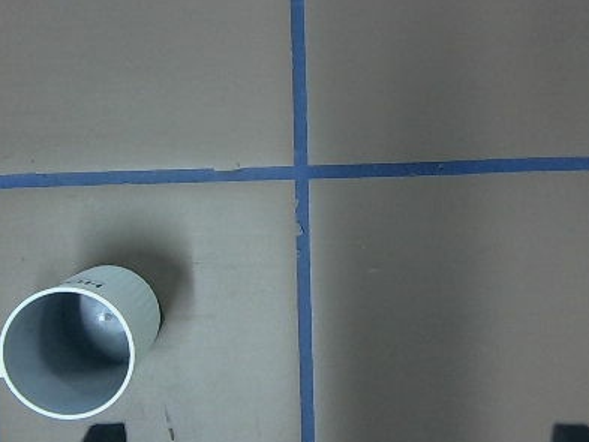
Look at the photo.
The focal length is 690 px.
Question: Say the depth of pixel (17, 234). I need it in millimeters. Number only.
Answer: 513

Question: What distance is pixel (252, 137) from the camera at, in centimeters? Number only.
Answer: 50.3

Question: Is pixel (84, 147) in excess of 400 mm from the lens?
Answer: Yes.

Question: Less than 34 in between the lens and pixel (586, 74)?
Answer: Yes.

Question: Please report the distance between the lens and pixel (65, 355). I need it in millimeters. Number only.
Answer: 492

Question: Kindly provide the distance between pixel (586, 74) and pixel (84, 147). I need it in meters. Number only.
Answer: 0.366

